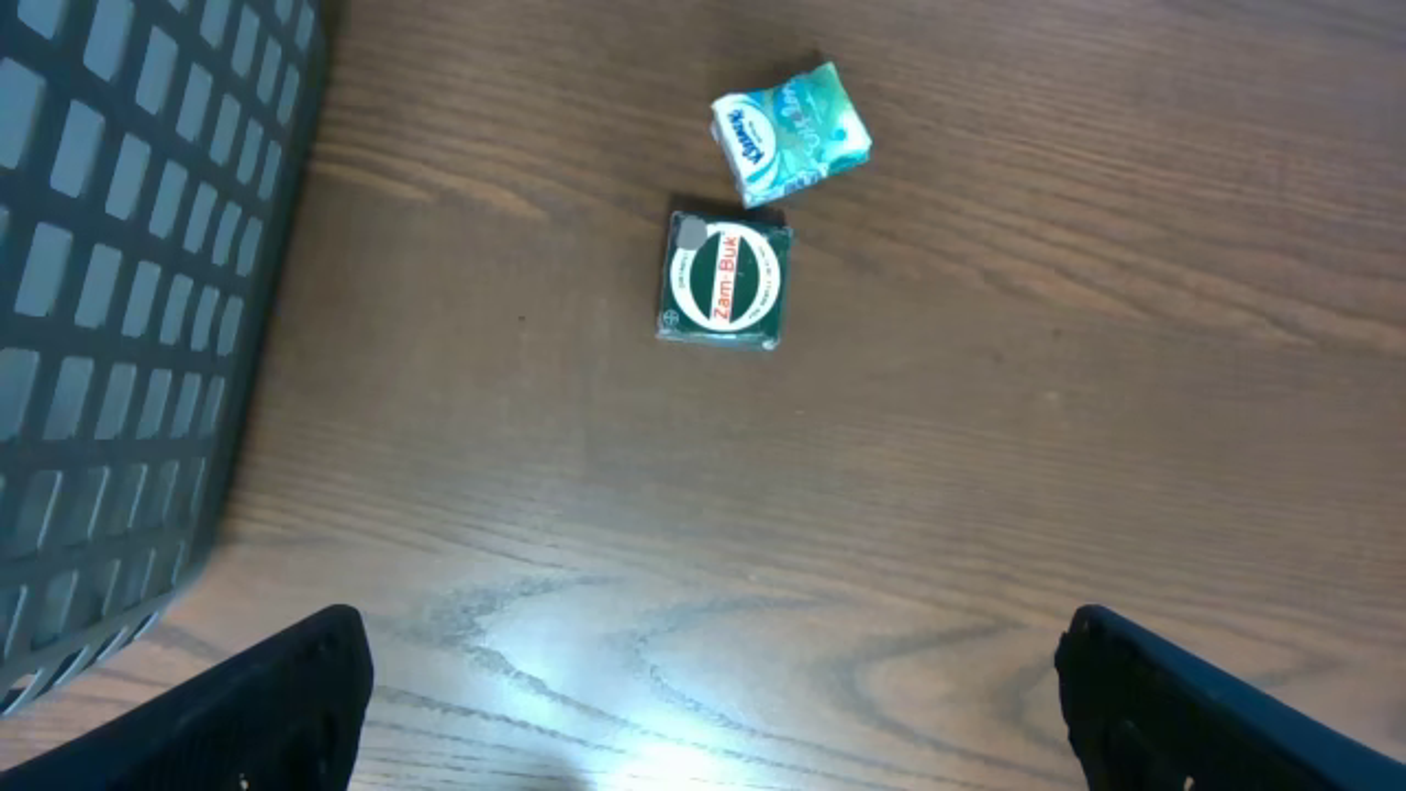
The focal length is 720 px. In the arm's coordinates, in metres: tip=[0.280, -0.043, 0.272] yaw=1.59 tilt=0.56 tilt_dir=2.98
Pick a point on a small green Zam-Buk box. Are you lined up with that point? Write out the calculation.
Small green Zam-Buk box: at (726, 262)
Spot straight below the gripper: (646, 512)
Error right in the image ≈ 0.037 m
Error up in the image ≈ 0.127 m
Image right, in the arm's axes = (cos(yaw), sin(yaw)) = (cos(1.59), sin(1.59)) = (-0.019, 1.000)
Image up, in the arm's axes = (-sin(yaw), cos(yaw)) = (-1.000, -0.019)
Move = error right * image right + error up * image up = 0.037 * (-0.019, 1.000) + 0.127 * (-1.000, -0.019) = (-0.128, 0.035) m
Target = tip + move = (0.280, -0.043) + (-0.128, 0.035) = (0.152, -0.008) m
Distance to move = sqrt((-0.128)^2 + 0.035^2) = 0.133 m
Lined up (within 0.02 m)? 0.133 >= 0.02, so no
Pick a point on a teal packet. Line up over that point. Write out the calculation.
Teal packet: at (787, 130)
Spot straight below the gripper: (646, 512)
Error right in the image ≈ 0.066 m
Error up in the image ≈ 0.193 m
Image right, in the arm's axes = (cos(yaw), sin(yaw)) = (cos(1.59), sin(1.59)) = (-0.019, 1.000)
Image up, in the arm's axes = (-sin(yaw), cos(yaw)) = (-1.000, -0.019)
Move = error right * image right + error up * image up = 0.066 * (-0.019, 1.000) + 0.193 * (-1.000, -0.019) = (-0.194, 0.062) m
Target = tip + move = (0.280, -0.043) + (-0.194, 0.062) = (0.086, 0.019) m
Distance to move = sqrt((-0.194)^2 + 0.062^2) = 0.204 m
Already lined up (within 0.02 m)? 0.204 >= 0.02, so no
